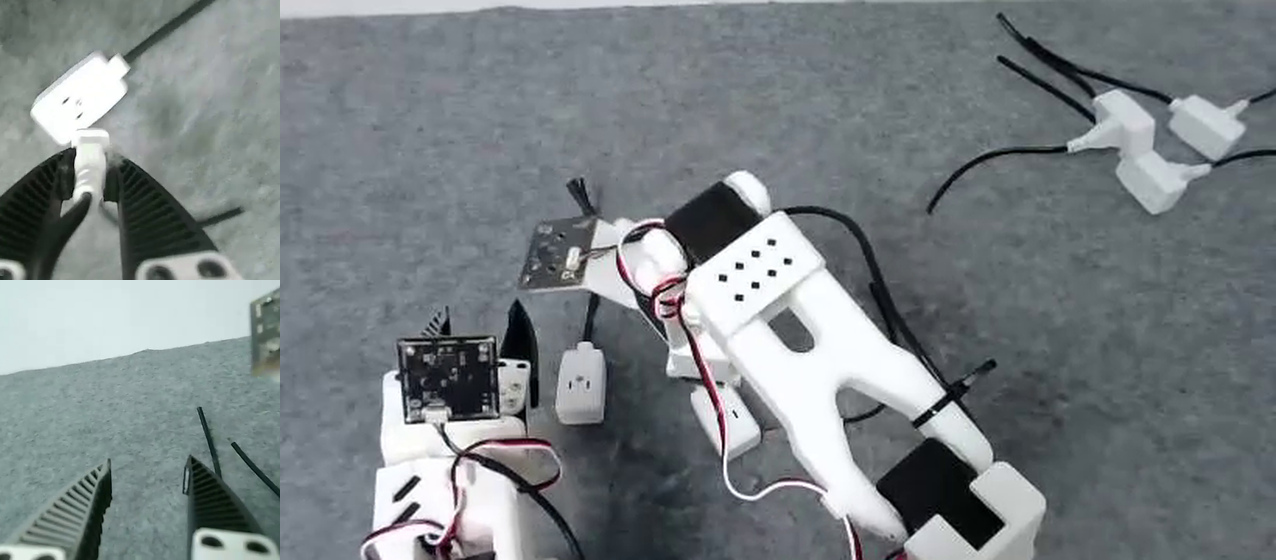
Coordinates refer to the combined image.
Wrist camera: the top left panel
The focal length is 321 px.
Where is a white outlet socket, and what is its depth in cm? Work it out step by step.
Pixel: (80, 98)
Endpoints: (43, 128), (124, 60)
Size in the image = √((124 - 43)² + (128 - 60)²) = 106 px
Actual size ≈ 6.7 cm
Distance from the camera = focal length · actual size / size in the image = 321 · 6.7 / 106 = 20.3 cm
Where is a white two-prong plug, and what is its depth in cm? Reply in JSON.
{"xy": [90, 144], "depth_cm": 13.1}
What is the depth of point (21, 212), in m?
0.094
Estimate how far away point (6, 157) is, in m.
0.215
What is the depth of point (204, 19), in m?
0.184
